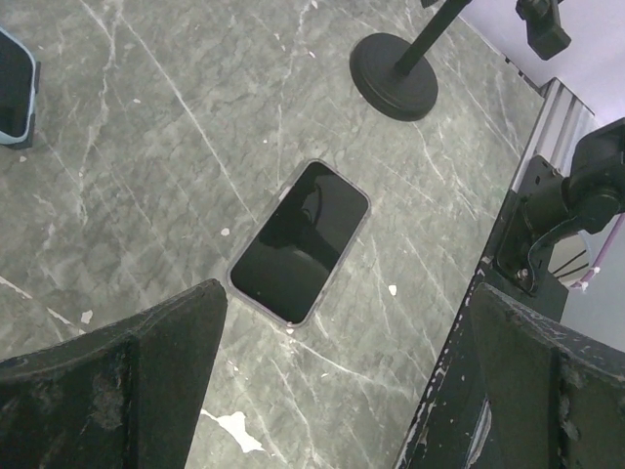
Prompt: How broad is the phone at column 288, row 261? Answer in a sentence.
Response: A grasp on the phone at column 288, row 261 requires a jaw opening of about 7.2 cm.

